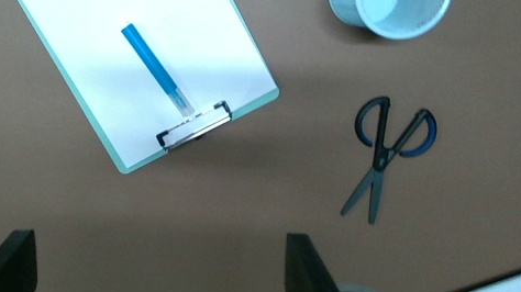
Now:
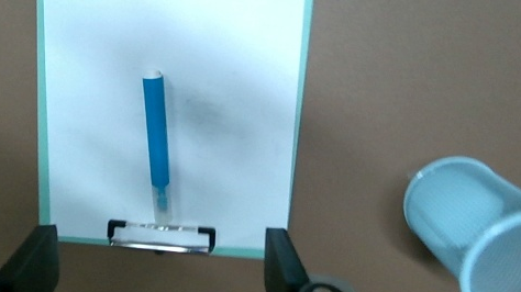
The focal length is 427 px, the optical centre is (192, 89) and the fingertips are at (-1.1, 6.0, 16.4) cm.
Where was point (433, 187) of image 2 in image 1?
out of view
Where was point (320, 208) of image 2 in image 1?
[280, 44]
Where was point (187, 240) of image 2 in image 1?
[212, 119]
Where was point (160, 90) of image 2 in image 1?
[135, 31]
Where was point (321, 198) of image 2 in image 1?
[277, 38]
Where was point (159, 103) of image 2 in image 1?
[140, 39]
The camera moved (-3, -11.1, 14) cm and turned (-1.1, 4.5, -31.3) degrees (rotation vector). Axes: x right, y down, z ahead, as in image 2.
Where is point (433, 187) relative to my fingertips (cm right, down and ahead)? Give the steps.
In image 1: out of view, so can't triangulate
Estimated depth ≈ 32.9 cm
Right of the camera ≈ 18.8 cm
Down from the camera ≈ 7.6 cm
From the fingertips = (right, down, depth) - fingertips = (18.8, 7.6, 32.9) - (-1.1, 6.0, 16.4) = (19.9, 1.6, 16.5) cm
If I closed now, would that point be between the fingertips? no
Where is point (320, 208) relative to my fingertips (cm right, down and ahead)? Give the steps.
In image 1: (280, 44)
Lens distortion: small
Corrected for the turn = (280, 44) rotated by (1.1, -4.5, 31.3) degrees = (260, 80)
Shift in y = 80 - 208 = -128 px
Pixels from centre = 80 - 89 = -9 px
Depth = (focal length · move down - pixels from centre · move ahead) / shift = (427 · (-11.1) - (-9) · 14) / (-128) = (-4739.7 - (-126)) / (-128) = -4613.7 / (-128) = 36.0 cm
Right of the camera = (x - centre x) · depth / focal length = (320 - 192) · 36.0 / 427 = 10.8 cm
Down from the camera = (y - centre y) · depth / focal length = (208 - 89) · 36.0 / 427 = 10.0 cm
From the fingertips = (right, down, depth) - fingertips = (10.8, 10.0, 36.0) - (-1.1, 6.0, 16.4) = (11.9, 4.0, 19.6) cm
If I closed now, would that point be between the fingertips? no
